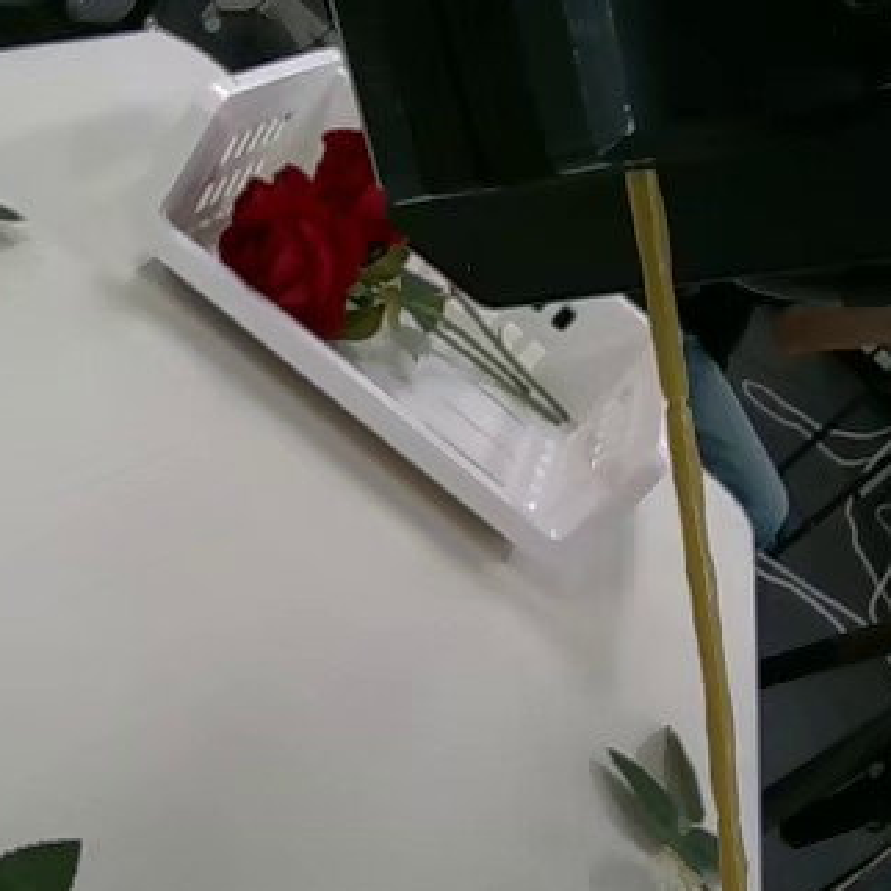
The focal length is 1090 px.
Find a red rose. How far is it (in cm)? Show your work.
Pixel: (283, 239)
Edge pixels: (260, 292), (338, 214)
Apparent size = √((338 − 260)² + (292 − 214)²) = 110 px
Real size ≈ 7.0 cm
Distance from the camera = focal length × real size / apparent size = 1090 × 7.0 / 110 = 69.4 cm
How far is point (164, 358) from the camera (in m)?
0.640
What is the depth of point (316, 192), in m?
0.700
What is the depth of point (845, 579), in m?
3.366
